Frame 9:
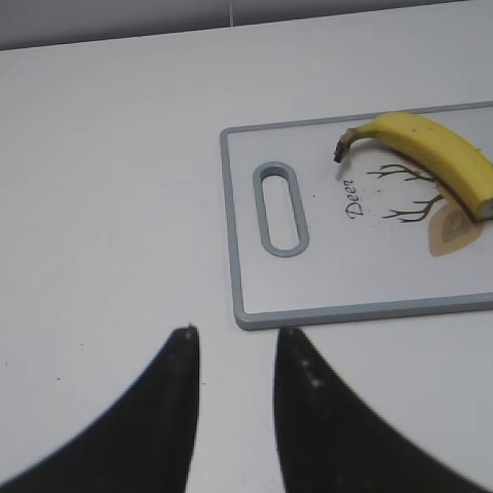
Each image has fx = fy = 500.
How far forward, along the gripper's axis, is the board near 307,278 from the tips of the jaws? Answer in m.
Around 0.254 m.
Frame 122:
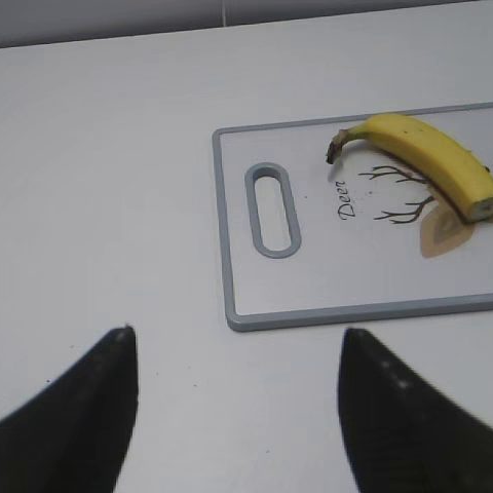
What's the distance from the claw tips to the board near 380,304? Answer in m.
Around 0.278 m.
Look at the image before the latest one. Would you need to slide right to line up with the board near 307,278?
Yes.
